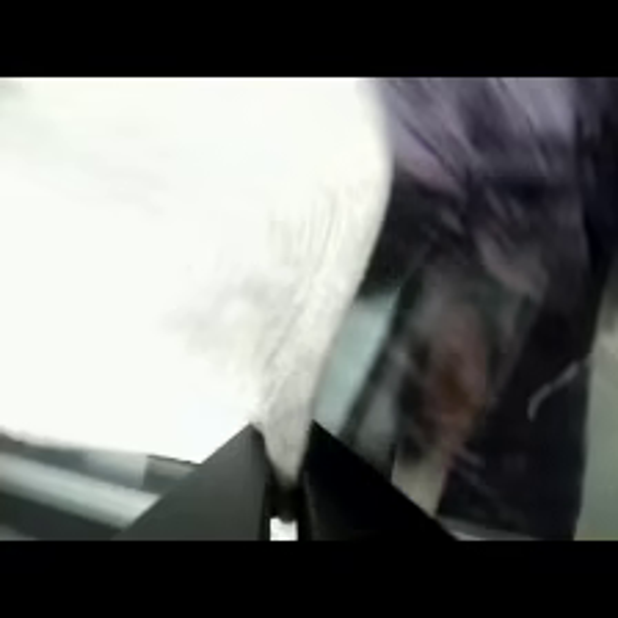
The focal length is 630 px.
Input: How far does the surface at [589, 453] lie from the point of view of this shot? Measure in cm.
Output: ~22.7 centimeters
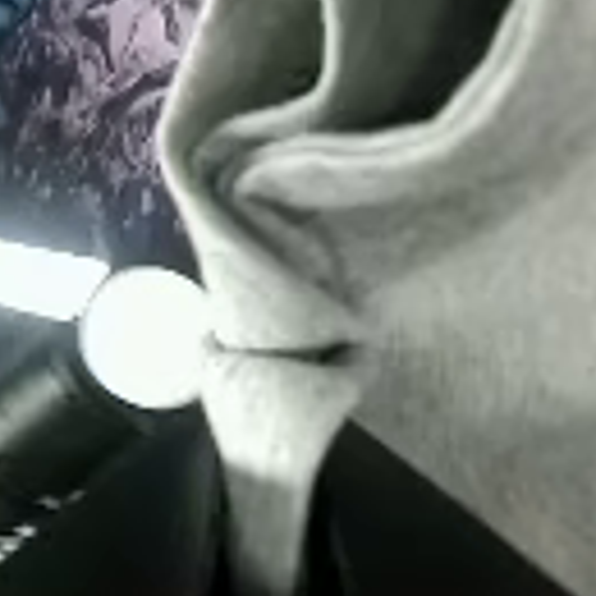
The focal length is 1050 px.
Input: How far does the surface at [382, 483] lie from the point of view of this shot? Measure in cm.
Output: ~12.8 centimeters
